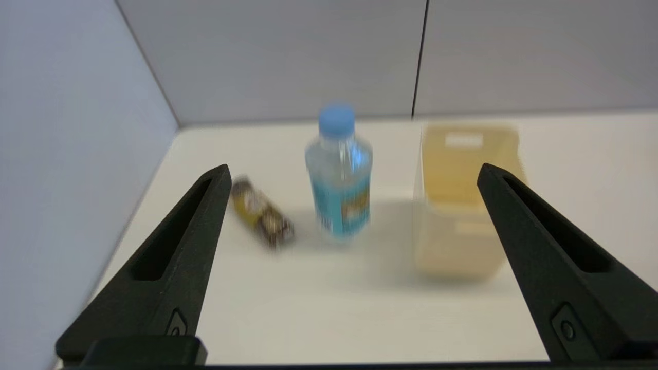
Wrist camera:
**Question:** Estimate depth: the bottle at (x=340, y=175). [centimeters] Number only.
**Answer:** 31.7

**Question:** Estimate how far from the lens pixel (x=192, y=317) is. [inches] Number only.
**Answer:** 3.3

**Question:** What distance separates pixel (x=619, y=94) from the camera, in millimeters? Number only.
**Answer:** 513

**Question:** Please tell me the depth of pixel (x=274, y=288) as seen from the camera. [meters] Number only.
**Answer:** 0.377

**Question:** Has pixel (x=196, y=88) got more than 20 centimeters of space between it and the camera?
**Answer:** Yes.

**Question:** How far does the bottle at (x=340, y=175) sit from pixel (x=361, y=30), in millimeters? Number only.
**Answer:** 246

